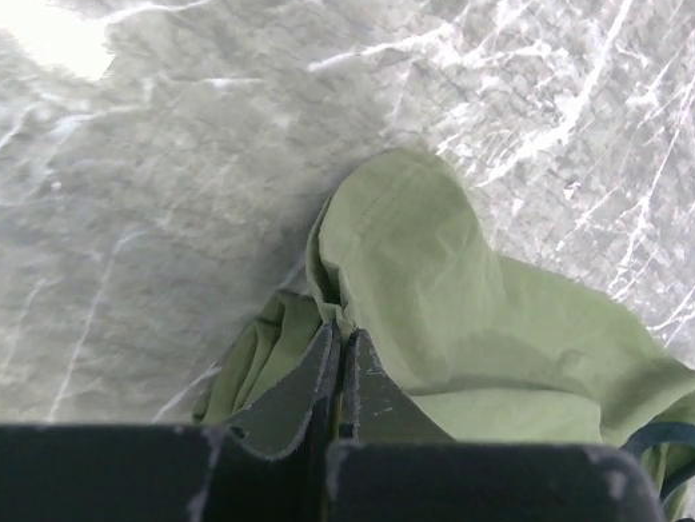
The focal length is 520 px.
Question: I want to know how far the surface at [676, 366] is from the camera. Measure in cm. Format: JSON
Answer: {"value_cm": 40.5}

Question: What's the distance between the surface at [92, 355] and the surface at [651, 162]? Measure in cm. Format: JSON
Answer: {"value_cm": 38.1}

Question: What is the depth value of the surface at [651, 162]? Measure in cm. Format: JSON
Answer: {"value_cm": 37.4}

